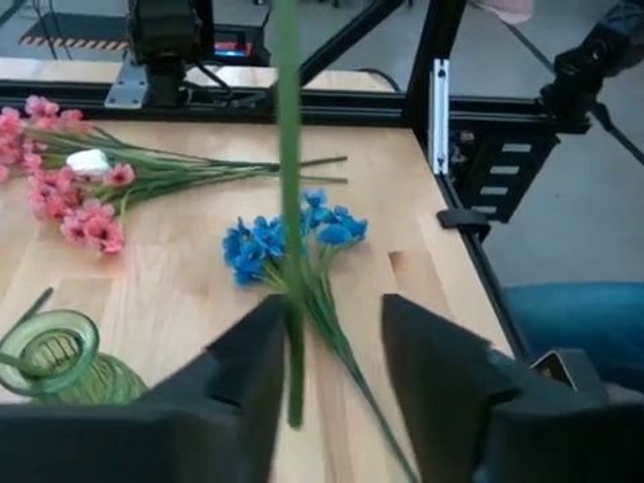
what is distance of the point at (141, 372) to the camera
approximately 0.353 meters
So how far away from us is the point at (401, 63) in this picture?
approximately 2.913 meters
Give the range difference of the point at (342, 161) relative to the point at (573, 362).
approximately 0.246 meters
Estimate how far the point at (401, 31) lies from the point at (141, 372) in the physical scene.
approximately 3.511 meters
